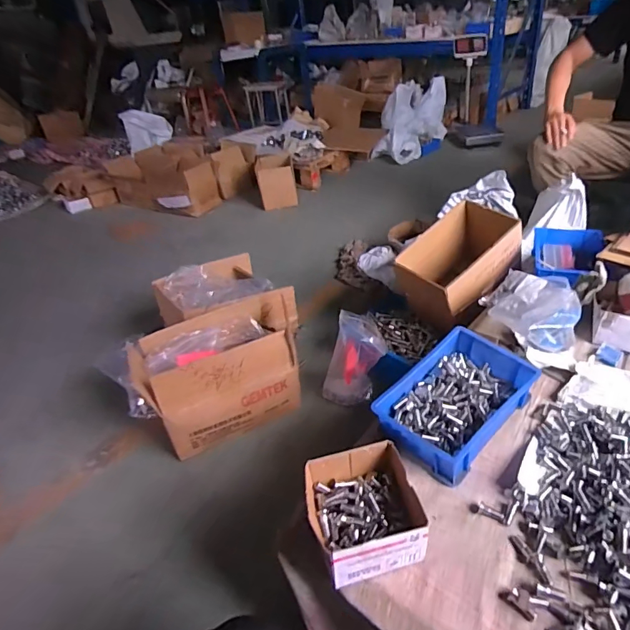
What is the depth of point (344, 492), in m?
0.581
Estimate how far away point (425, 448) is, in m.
0.727
